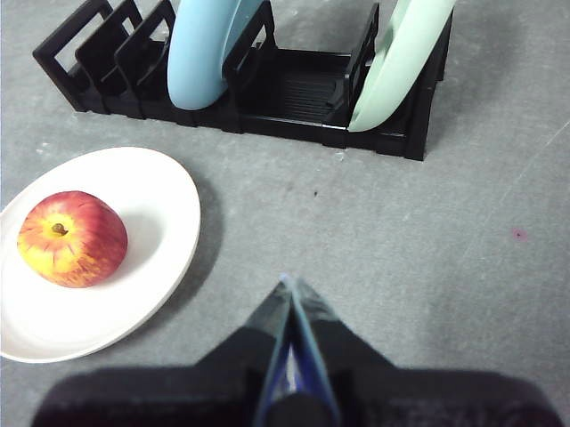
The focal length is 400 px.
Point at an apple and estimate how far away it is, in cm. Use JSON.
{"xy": [72, 237], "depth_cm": 28.5}
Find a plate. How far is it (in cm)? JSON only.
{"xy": [52, 322], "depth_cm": 31.3}
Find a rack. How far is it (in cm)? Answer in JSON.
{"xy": [286, 92], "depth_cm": 42.6}
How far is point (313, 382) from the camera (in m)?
0.09
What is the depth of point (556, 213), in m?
0.30
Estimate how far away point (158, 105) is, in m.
0.43
